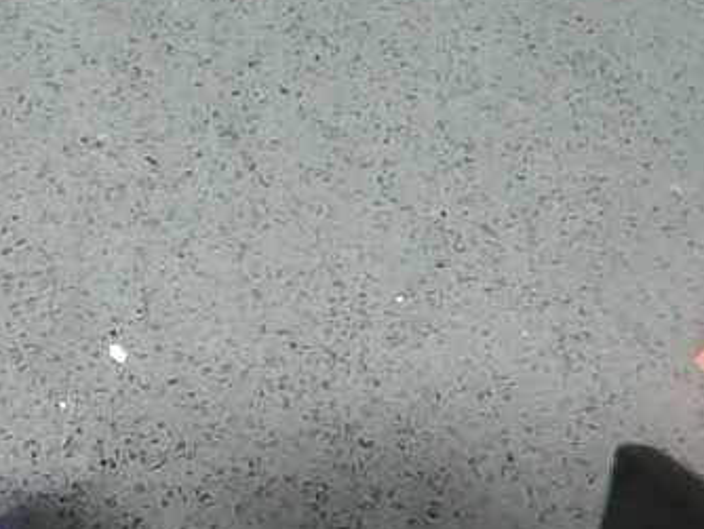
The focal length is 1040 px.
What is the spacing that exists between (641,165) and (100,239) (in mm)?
171

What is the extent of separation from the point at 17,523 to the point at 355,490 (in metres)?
0.09

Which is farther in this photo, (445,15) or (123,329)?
(445,15)

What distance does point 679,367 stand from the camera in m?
0.31

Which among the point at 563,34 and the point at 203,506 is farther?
the point at 563,34

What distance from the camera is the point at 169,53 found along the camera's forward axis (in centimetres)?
33.3

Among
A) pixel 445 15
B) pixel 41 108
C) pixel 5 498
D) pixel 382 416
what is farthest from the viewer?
pixel 445 15

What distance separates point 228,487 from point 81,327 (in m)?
0.06

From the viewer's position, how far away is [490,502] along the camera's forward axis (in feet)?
0.94

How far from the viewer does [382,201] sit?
321mm

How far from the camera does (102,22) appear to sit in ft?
1.10

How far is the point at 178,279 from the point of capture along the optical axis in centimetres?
30.1

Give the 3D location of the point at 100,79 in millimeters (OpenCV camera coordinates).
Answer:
(-81, -59, 326)

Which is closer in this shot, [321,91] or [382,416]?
[382,416]

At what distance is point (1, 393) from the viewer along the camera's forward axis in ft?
0.92

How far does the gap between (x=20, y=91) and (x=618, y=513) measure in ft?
0.84

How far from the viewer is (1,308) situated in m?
0.29

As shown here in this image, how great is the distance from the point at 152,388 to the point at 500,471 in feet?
0.32

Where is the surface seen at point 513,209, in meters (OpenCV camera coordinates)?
(0.049, -0.017, 0.325)

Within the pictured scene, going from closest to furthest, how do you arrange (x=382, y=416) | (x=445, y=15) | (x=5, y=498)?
(x=5, y=498), (x=382, y=416), (x=445, y=15)

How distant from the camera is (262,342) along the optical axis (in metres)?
0.30

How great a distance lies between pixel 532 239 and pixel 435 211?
0.03 meters

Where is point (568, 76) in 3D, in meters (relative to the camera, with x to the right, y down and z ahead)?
(0.071, -0.062, 0.349)
